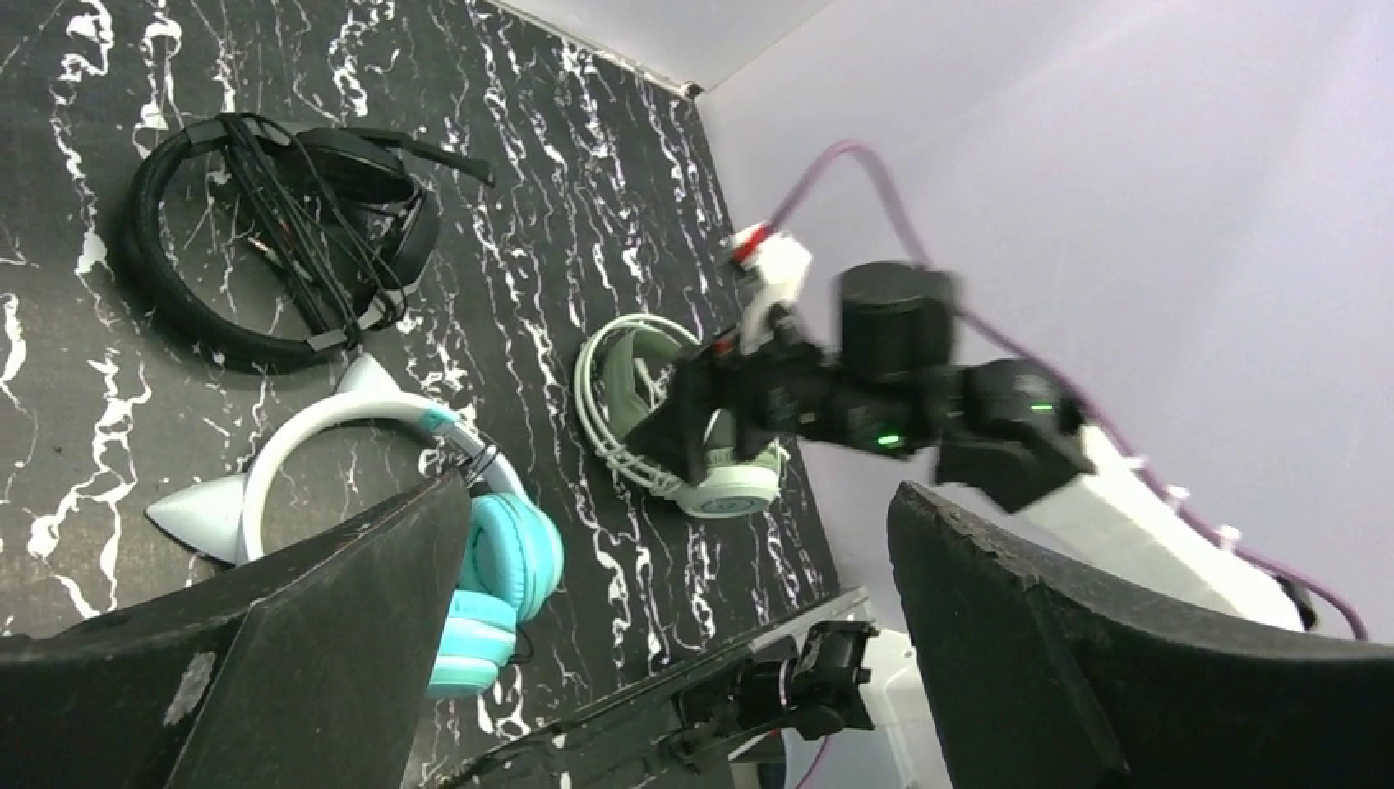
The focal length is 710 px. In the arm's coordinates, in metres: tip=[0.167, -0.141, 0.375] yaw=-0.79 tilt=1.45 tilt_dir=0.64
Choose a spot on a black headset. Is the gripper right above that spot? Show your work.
Black headset: at (331, 168)
Spot straight below the gripper: (152, 663)
Gap right in the picture ≈ -0.009 m (measured in the arm's xy plane; from this camera angle, the point appears right of the landing spot)
Gap up in the picture ≈ 0.313 m
Picture right, in the arm's axes = (cos(yaw), sin(yaw)) = (cos(-0.79), sin(-0.79)) = (0.704, -0.710)
Picture up, in the arm's axes = (-sin(yaw), cos(yaw)) = (0.710, 0.704)
Move = gap right × picture right + gap up × picture up = -0.009 × (0.704, -0.710) + 0.313 × (0.710, 0.704) = (0.216, 0.227) m
Goal = tip + move = (0.167, -0.141) + (0.216, 0.227) = (0.383, 0.086) m
Distance to move = √(0.216² + 0.227²) = 0.313 m
Lined up (within 0.02 m)? 0.313 ≥ 0.02, so no
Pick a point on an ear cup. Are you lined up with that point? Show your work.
Ear cup: at (510, 567)
Spot straight below the gripper: (152, 663)
Gap right in the picture ≈ 0.161 m
Gap up in the picture ≈ 0.073 m
Picture right, in the arm's axes = (cos(yaw), sin(yaw)) = (cos(-0.79), sin(-0.79)) = (0.704, -0.710)
Picture up, in the arm's axes = (-sin(yaw), cos(yaw)) = (0.710, 0.704)
Move = gap right × picture right + gap up × picture up = 0.161 × (0.704, -0.710) + 0.073 × (0.710, 0.704) = (0.165, -0.063) m
Goal = tip + move = (0.167, -0.141) + (0.165, -0.063) = (0.332, -0.204) m
Distance to move = √(0.165² + (-0.063)²) = 0.177 m
Lined up (within 0.02 m)? 0.177 ≥ 0.02, so no
